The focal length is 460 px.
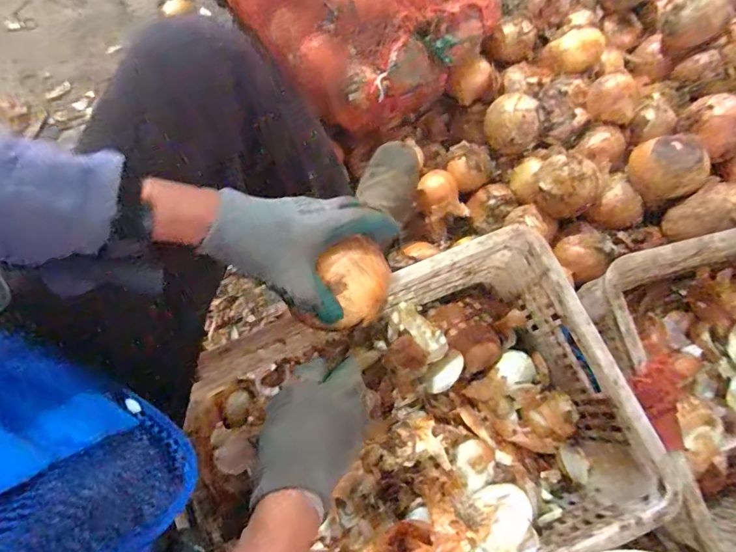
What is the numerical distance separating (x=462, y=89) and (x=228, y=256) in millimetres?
608

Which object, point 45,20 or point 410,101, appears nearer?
point 410,101

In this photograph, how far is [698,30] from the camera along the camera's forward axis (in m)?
0.738

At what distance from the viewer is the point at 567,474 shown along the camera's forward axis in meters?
0.617

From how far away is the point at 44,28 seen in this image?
1077mm

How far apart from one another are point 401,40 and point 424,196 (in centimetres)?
25.3

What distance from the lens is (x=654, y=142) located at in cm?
68.6

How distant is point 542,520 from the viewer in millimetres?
539

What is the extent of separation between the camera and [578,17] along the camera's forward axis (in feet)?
2.776

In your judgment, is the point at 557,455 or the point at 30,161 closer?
the point at 30,161

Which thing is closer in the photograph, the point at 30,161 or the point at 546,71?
the point at 30,161

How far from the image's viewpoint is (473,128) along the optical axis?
2.843ft

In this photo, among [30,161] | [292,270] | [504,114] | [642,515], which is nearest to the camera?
[30,161]

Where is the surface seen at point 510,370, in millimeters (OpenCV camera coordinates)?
(204, 136, 666)

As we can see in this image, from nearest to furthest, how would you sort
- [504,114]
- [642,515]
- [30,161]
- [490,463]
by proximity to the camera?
1. [30,161]
2. [642,515]
3. [490,463]
4. [504,114]

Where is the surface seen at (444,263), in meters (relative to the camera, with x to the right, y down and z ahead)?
(0.094, -0.015, 0.569)

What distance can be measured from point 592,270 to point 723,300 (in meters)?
0.170

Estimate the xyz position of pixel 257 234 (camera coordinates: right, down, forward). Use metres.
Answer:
(-0.100, -0.038, 0.420)

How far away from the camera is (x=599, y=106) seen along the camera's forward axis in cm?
74.2

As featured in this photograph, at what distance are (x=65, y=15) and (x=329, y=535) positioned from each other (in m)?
1.247

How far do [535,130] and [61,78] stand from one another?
0.995 m

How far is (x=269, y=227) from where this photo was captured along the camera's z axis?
0.425 m

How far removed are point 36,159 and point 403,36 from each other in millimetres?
555
